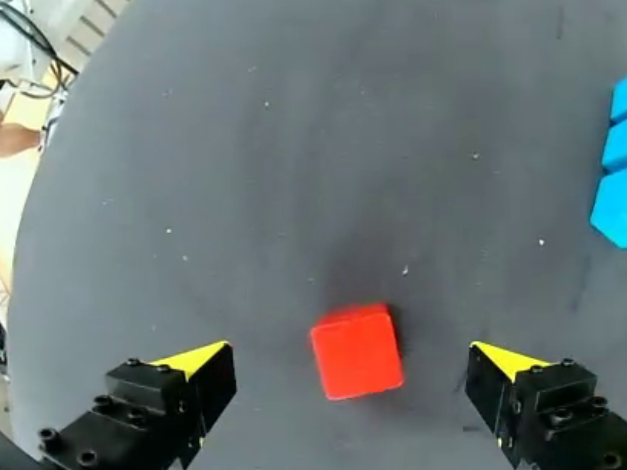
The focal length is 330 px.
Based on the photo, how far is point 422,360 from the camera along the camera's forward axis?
0.134 metres

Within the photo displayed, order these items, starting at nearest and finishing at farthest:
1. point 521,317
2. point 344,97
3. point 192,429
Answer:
point 192,429
point 521,317
point 344,97

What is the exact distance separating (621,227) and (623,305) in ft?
0.161

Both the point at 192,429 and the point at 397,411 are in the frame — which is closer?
the point at 192,429

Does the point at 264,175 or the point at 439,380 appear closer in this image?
the point at 439,380

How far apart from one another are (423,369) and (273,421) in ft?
0.263

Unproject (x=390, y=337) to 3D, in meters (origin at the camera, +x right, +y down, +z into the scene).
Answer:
(0.026, 0.036, 0.108)

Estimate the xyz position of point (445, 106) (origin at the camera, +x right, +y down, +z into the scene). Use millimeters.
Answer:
(63, -64, 141)

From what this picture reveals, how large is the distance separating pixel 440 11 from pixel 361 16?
1.87 inches

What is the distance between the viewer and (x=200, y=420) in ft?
0.262

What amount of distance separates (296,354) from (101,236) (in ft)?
0.461

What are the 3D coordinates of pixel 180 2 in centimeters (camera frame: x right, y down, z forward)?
(-10.8, -17.2, 18.2)

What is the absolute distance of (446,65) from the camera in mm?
143

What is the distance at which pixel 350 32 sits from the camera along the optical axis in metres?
0.154

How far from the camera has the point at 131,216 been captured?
17.0 cm

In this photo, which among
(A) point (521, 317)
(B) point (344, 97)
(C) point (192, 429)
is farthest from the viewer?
(B) point (344, 97)

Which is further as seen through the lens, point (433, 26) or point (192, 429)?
point (433, 26)

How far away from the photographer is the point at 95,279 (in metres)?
0.173

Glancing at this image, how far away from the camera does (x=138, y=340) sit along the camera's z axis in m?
0.164

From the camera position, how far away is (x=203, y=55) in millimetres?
170

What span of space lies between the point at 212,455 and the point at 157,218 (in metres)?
0.139

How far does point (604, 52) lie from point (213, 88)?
254mm

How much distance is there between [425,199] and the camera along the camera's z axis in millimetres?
140
